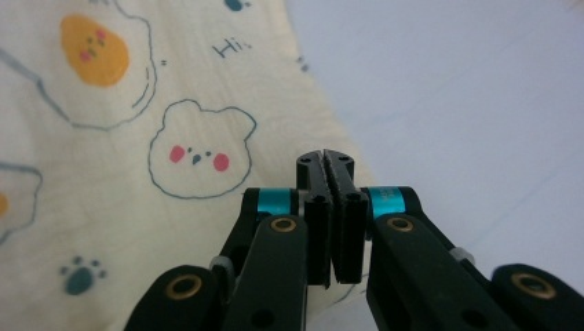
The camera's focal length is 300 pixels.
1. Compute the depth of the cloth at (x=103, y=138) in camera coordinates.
15.7 centimeters
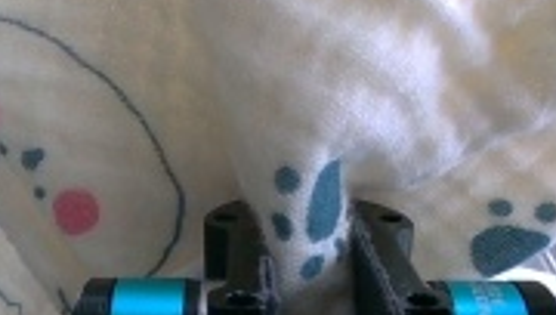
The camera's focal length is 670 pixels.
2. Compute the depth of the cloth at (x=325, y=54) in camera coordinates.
9.5 centimeters
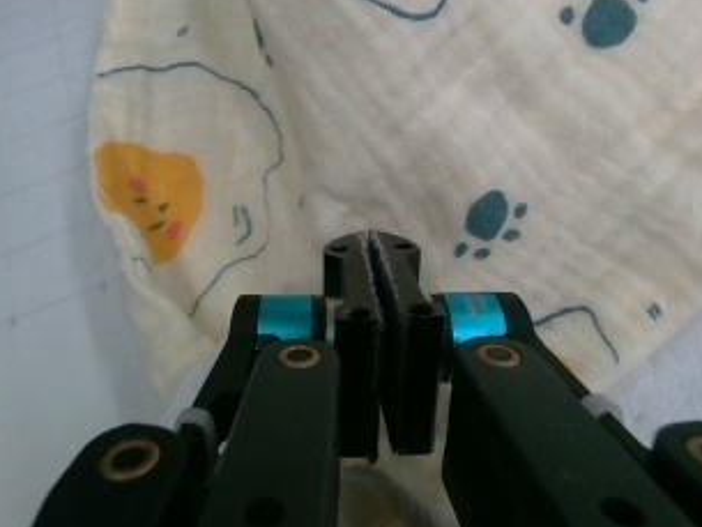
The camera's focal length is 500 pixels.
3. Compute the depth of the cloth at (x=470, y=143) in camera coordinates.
12.0 centimeters
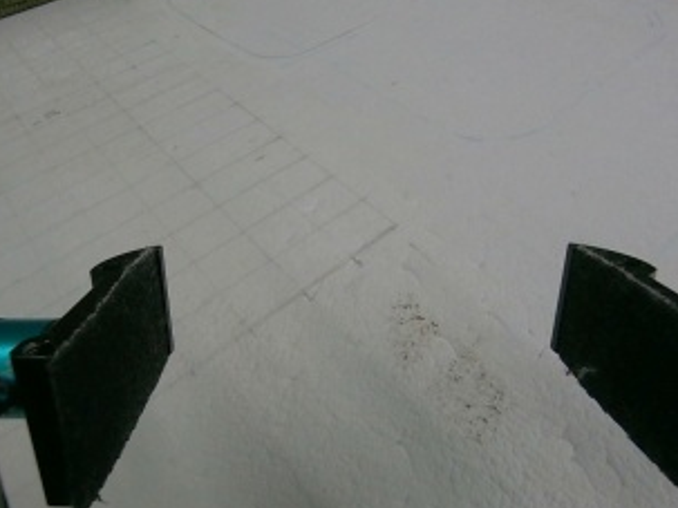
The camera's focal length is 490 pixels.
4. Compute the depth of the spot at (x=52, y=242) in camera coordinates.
19.6 centimeters
